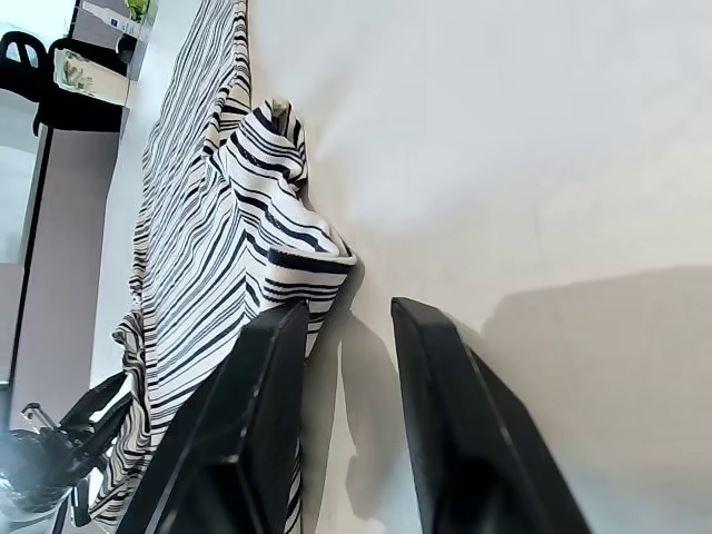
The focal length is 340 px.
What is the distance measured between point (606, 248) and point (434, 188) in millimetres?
46

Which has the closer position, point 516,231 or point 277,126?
point 516,231

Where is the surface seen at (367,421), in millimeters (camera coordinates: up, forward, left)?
(-43, 108, -4)

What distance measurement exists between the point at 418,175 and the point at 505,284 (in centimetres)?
4.3

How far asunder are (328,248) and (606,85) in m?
0.078

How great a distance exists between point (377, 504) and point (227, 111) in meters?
0.224

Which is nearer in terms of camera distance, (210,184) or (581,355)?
(581,355)

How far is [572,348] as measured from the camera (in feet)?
0.229

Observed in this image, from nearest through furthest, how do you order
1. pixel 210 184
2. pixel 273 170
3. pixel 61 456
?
pixel 273 170, pixel 210 184, pixel 61 456

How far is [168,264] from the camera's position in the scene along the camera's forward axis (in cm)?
27.6

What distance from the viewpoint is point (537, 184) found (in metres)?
0.076

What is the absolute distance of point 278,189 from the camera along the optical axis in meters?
0.141

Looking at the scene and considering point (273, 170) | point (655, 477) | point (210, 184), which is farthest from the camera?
point (210, 184)

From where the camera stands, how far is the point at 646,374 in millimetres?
61

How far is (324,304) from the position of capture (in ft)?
0.376

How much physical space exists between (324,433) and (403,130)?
108 mm

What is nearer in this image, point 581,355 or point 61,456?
point 581,355

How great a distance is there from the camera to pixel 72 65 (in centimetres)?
76.1

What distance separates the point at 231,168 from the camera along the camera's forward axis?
0.513ft

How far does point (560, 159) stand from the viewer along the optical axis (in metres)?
0.073

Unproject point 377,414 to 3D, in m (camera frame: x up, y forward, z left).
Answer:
(-0.039, 0.105, -0.007)

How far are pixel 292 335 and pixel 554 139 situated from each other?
2.96 inches

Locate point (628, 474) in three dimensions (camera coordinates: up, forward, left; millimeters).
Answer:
(-35, 62, -51)
